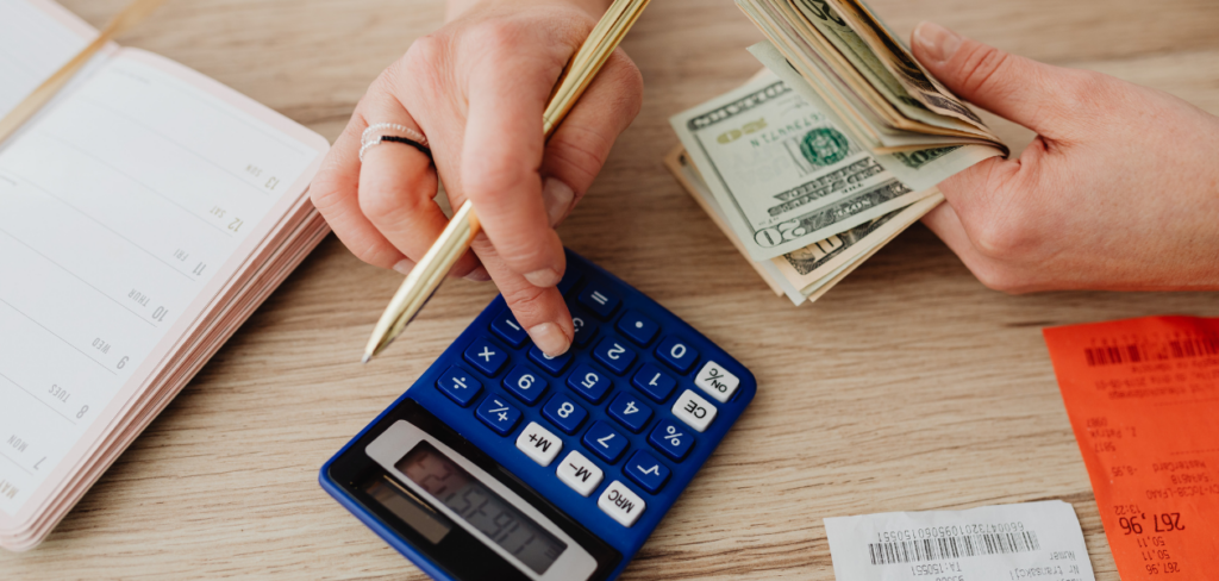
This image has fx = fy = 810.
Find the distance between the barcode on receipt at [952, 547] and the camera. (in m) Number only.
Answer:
0.265
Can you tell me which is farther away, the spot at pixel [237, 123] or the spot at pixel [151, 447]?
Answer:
spot at pixel [237, 123]
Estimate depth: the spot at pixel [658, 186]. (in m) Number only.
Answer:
0.336
